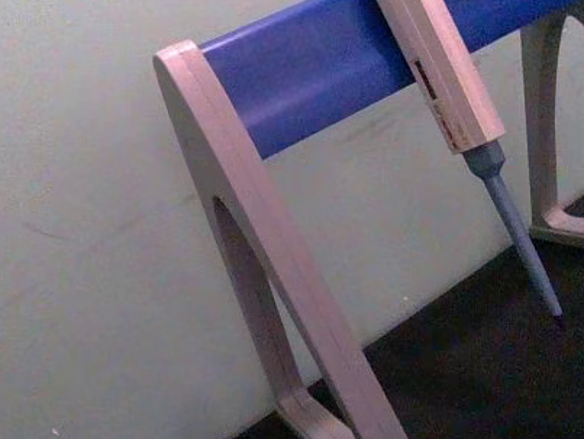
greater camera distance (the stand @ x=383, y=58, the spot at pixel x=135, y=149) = spot at pixel x=135, y=149
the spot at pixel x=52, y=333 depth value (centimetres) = 38.1
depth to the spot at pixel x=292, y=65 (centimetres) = 20.5
